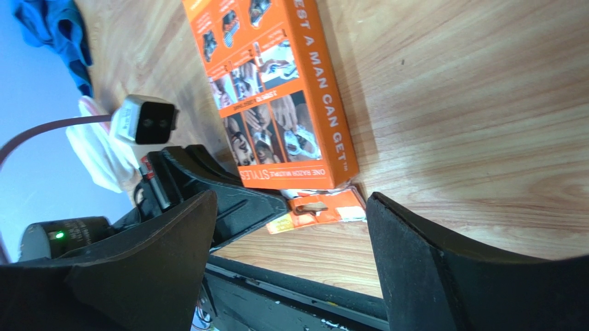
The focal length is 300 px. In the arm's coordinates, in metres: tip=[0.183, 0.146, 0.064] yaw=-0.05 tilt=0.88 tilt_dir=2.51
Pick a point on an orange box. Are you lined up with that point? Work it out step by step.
Orange box: at (260, 38)
Going straight down, the gripper lands at: (331, 176)
Offset right in the image ≈ -0.055 m
Offset up in the image ≈ 0.072 m
Image right, in the arm's axes = (cos(yaw), sin(yaw)) = (cos(-0.05), sin(-0.05)) = (0.999, -0.050)
Image up, in the arm's axes = (-sin(yaw), cos(yaw)) = (0.050, 0.999)
Move = offset right × image right + offset up × image up = -0.055 × (0.999, -0.050) + 0.072 × (0.050, 0.999) = (-0.051, 0.075) m
Goal = tip + move = (0.183, 0.146) + (-0.051, 0.075) = (0.132, 0.221) m
Distance to move = √((-0.051)² + 0.075²) = 0.091 m
Lined up (within 0.02 m)? 0.091 ≥ 0.02, so no
